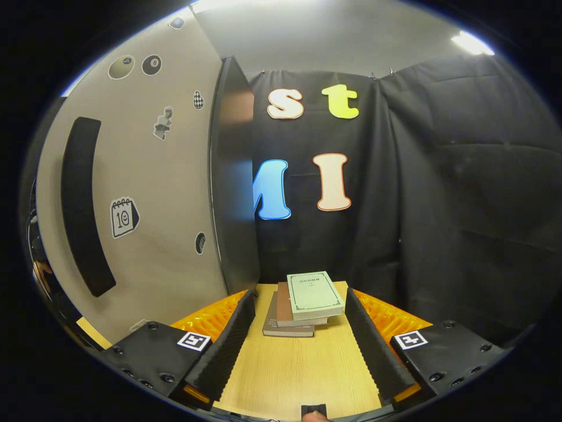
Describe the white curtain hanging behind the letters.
The curtain is black, not white.
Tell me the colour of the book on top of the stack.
The top book is pale green.
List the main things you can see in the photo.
Books, letter cutouts, black cloth, a door with stickers, gripper fingers
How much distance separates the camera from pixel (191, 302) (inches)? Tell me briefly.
It's about 9.9 in away.
